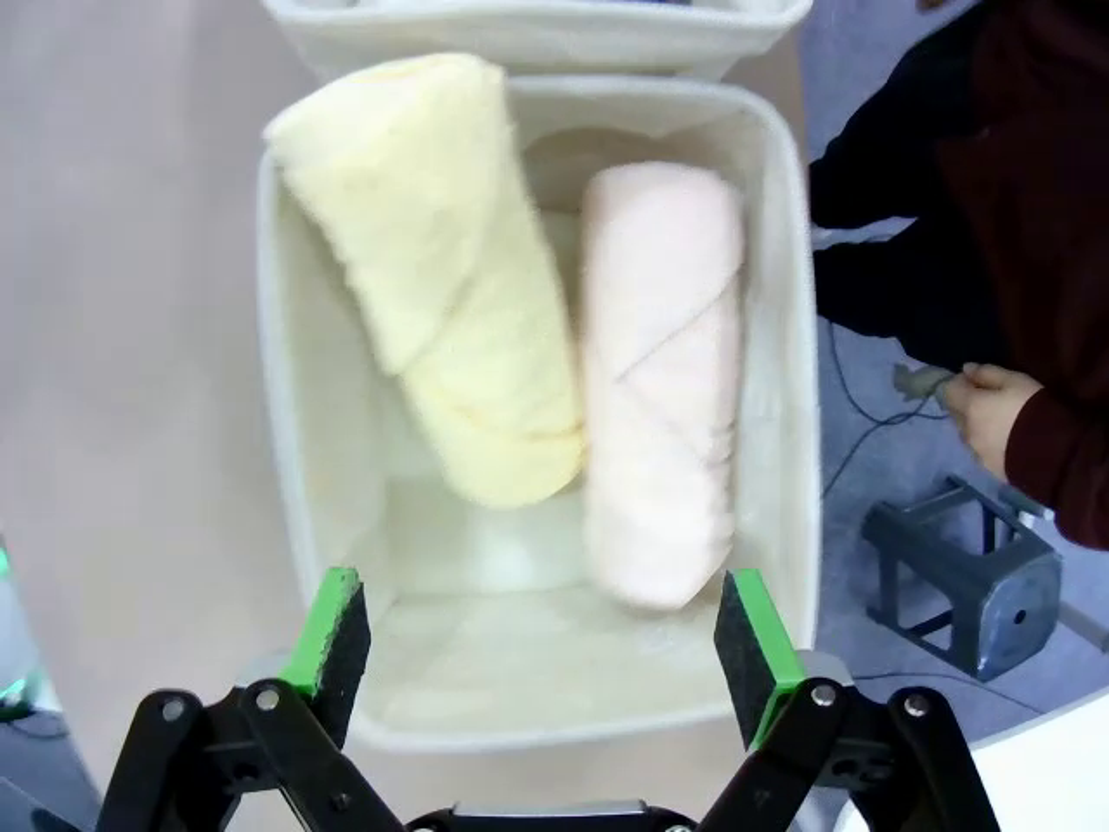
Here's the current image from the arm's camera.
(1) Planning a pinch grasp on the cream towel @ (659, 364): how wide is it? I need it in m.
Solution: 0.073 m
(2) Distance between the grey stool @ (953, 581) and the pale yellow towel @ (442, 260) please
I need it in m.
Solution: roughly 1.296 m
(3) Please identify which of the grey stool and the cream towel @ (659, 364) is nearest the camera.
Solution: The cream towel is in front.
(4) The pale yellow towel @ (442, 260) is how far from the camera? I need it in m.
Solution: 0.204 m from the camera.
